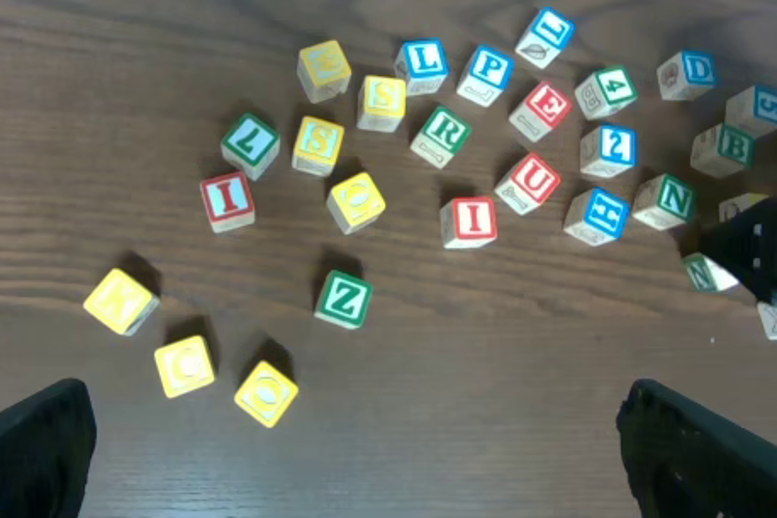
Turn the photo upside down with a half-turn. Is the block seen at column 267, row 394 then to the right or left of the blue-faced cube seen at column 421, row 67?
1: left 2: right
2

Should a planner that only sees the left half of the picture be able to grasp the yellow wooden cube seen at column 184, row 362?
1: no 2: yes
2

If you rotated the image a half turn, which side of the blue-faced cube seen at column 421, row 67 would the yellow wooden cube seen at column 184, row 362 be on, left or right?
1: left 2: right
2

